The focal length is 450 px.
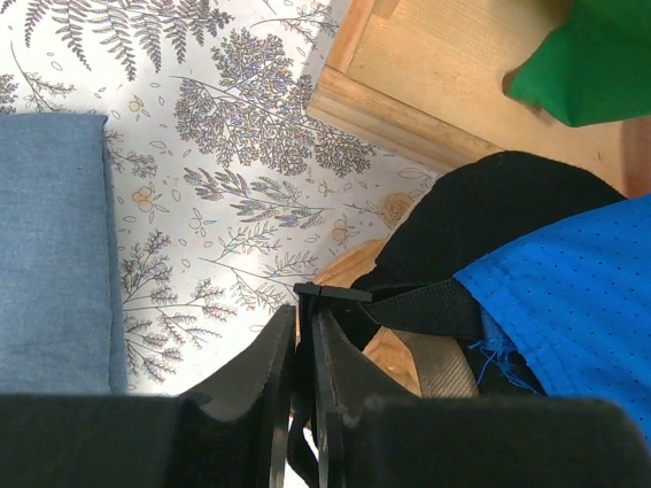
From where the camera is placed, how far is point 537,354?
0.394 feet

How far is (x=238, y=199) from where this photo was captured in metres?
0.33

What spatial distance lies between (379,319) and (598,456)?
0.11m

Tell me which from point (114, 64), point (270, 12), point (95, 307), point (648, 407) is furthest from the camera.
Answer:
point (270, 12)

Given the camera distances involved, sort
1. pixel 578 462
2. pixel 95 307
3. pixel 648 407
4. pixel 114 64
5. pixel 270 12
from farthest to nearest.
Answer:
pixel 270 12
pixel 114 64
pixel 95 307
pixel 648 407
pixel 578 462

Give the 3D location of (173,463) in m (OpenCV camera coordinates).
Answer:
(-0.012, 0.017, 0.034)

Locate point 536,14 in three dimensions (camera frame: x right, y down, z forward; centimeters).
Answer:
(17.6, -19.1, 38.0)

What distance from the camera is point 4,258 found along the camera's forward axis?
10.55 inches

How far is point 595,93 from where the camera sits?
334 mm

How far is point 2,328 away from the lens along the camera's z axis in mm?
268

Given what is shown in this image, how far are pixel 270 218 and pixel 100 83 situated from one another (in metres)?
0.15

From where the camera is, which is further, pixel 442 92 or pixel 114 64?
pixel 442 92

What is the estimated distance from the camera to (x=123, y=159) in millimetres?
313

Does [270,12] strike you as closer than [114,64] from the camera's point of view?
No

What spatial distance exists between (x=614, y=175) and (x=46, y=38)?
0.46 metres

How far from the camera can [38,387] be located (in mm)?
266

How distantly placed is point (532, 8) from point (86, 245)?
1.288 feet

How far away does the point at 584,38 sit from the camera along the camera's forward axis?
0.36 metres

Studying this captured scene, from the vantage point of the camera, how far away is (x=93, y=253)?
27.9 cm

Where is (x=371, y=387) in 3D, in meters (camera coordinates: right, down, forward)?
(0.008, 0.026, 0.081)

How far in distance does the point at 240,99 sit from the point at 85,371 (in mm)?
215

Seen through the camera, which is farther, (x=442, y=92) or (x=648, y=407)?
(x=442, y=92)

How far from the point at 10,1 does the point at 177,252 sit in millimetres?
208
